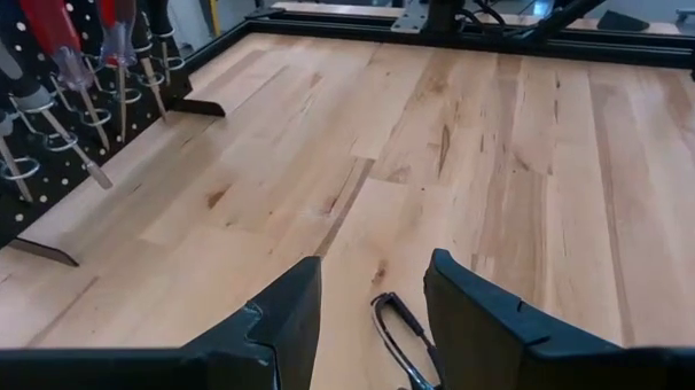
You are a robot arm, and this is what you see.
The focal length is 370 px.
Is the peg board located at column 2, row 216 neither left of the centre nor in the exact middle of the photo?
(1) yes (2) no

2

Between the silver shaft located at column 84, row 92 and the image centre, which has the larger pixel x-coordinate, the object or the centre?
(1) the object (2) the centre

2

